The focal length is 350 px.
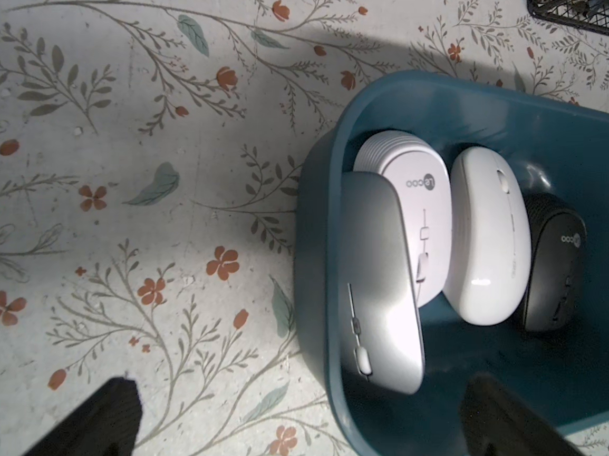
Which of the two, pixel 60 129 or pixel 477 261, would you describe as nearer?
pixel 60 129

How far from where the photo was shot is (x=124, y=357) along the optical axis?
0.169m

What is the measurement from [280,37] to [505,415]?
0.193 metres

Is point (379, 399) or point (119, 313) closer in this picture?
point (119, 313)

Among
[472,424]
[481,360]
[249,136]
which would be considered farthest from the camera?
[481,360]

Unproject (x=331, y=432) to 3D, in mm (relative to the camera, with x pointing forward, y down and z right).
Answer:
(214, 107, 15)

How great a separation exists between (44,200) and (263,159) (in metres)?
0.105

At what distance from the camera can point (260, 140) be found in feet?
0.639

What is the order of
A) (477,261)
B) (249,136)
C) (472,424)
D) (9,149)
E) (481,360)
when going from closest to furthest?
(472,424) → (9,149) → (249,136) → (477,261) → (481,360)

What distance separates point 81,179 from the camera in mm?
160

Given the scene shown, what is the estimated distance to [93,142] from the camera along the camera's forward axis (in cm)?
16.2

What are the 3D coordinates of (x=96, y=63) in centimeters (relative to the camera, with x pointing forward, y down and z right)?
(16.2, -7.4, -10.0)

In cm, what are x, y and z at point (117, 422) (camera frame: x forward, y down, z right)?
(8.9, 4.4, -4.5)

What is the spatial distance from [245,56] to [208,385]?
0.165 meters

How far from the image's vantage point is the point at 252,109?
19.3 centimetres

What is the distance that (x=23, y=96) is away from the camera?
15.0 cm

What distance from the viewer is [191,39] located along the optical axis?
179mm

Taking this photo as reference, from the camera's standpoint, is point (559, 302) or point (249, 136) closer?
point (249, 136)

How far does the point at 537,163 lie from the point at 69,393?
12.86 inches

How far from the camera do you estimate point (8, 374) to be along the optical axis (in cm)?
15.1

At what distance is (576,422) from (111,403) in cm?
22.3

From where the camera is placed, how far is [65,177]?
158 millimetres

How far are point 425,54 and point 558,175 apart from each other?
13.5 centimetres
